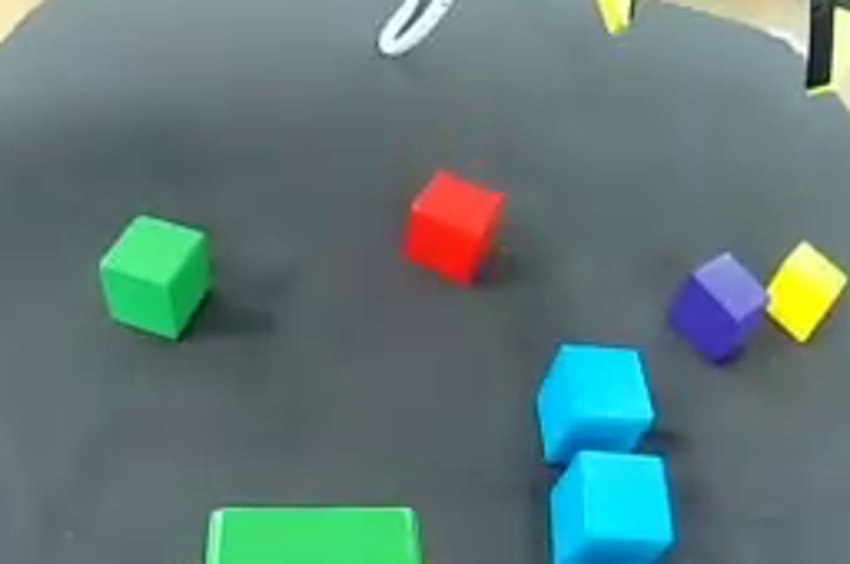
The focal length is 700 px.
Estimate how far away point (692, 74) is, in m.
0.46
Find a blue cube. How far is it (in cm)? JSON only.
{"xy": [609, 509], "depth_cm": 19.2}
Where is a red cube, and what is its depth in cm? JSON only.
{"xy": [456, 220], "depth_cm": 27.5}
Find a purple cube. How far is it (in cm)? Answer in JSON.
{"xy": [722, 303], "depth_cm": 25.8}
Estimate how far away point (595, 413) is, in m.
0.21
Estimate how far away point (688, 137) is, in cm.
39.7
